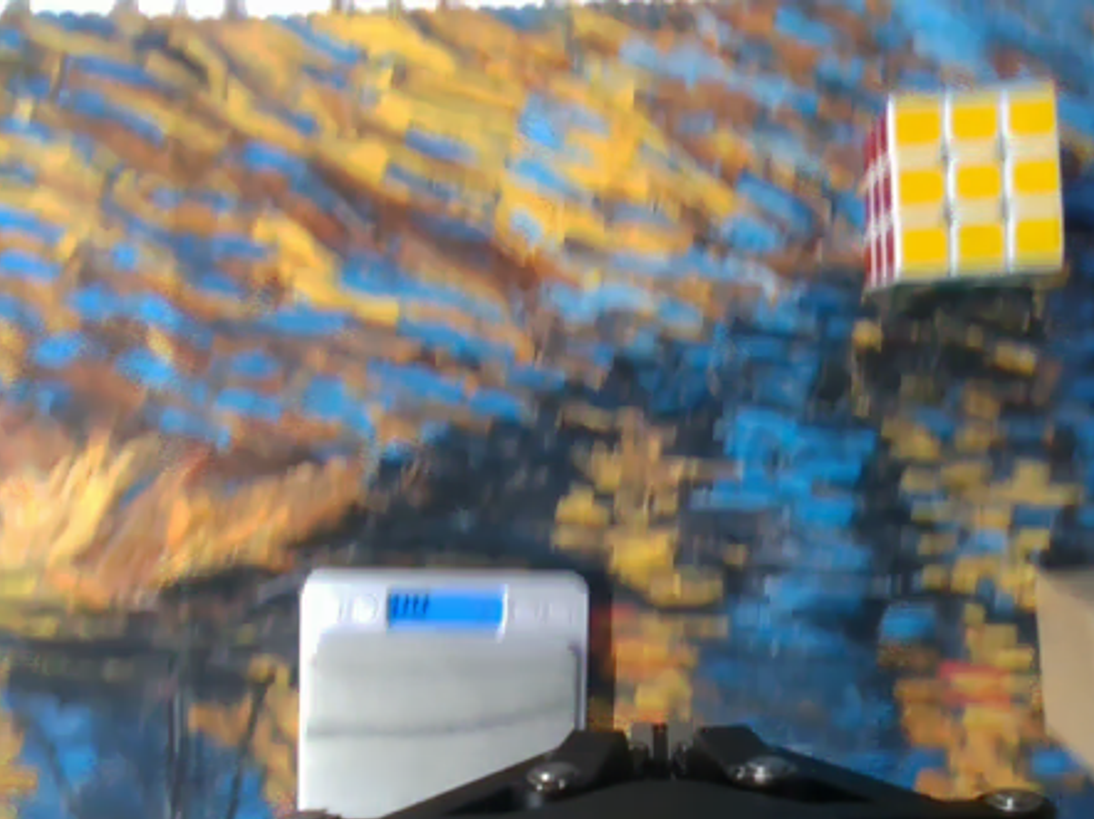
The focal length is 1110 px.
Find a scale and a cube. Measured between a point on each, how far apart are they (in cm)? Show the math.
Scale: pixel (439, 647), depth ≈ 41.2 cm
Cube: pixel (961, 189), depth ≈ 36.5 cm
Difference across the image ≈ 24.0 cm
Depth difference = 41.2 - 36.5 = 4.7 cm
Distance = √(difference across the image² + depth difference²) = √(24.0² + 4.7²) = 24.5 cm
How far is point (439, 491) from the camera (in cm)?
42.2
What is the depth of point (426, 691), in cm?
41.1
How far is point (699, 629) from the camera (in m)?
0.42
